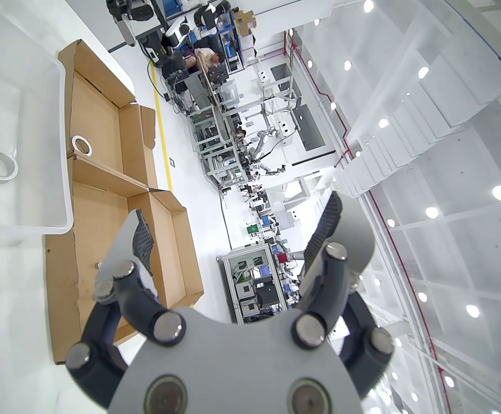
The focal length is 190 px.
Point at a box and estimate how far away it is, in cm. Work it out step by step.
Location: (244, 20)
Opposite edges: (235, 25), (255, 20)
Size in the image = sqrt((255 - 235)**2 + (25 - 20)**2) = 21 px
Physical size ~ 40.7 cm
Distance from the camera = focal length * physical size / size in the image = 190 * 40.7 / 21 = 368.2 cm
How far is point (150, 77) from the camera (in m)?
2.682
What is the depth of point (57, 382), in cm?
23.2
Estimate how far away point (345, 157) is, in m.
5.553
